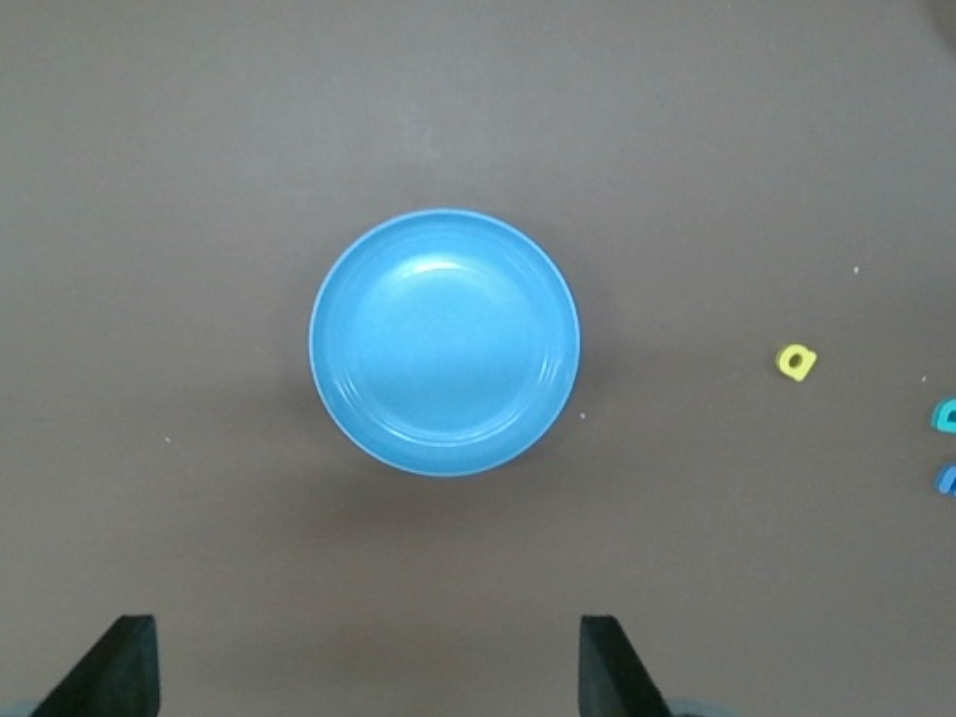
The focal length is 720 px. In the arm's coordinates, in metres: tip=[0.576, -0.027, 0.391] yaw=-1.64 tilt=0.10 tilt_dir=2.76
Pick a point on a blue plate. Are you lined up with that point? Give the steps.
Blue plate: pixel (445, 343)
Going straight down, the gripper lands at: (417, 347)
Gap right in the image ~ 0.021 m
Gap up in the image ~ 0.002 m
Image right, in the arm's axes = (cos(yaw), sin(yaw)) = (cos(-1.64), sin(-1.64)) = (-0.069, -0.998)
Image up, in the arm's axes = (-sin(yaw), cos(yaw)) = (0.998, -0.069)
Move = gap right * image right + gap up * image up = 0.021 * (-0.069, -0.998) + 0.002 * (0.998, -0.069) = (0.001, -0.021) m
New position = tip + move = (0.576, -0.027) + (0.001, -0.021) = (0.577, -0.048) m
Length of the move = sqrt(0.001**2 + (-0.021)**2) = 0.021 m
Lined up (within 0.02 m)? 0.021 >= 0.02, so no
